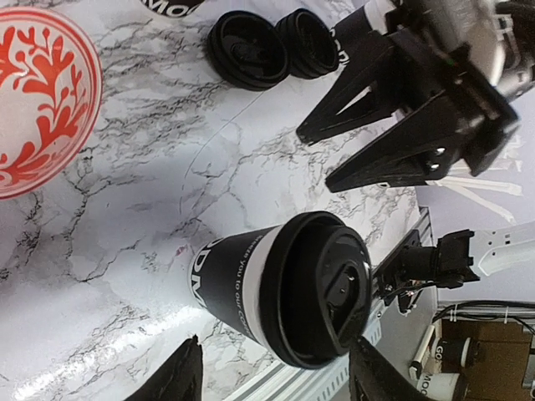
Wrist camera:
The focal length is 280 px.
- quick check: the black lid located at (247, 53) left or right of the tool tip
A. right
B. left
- B
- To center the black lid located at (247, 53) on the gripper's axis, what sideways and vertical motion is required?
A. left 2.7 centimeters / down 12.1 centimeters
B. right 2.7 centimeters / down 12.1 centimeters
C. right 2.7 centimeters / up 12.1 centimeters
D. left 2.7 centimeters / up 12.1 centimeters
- D
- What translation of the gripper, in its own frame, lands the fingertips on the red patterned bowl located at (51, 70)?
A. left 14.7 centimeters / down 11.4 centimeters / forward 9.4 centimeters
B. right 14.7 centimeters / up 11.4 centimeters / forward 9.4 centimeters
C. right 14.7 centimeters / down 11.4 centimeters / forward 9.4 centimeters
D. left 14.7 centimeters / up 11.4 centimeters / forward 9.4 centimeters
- D
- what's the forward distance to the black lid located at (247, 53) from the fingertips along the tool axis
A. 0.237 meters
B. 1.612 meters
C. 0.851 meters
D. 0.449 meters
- A
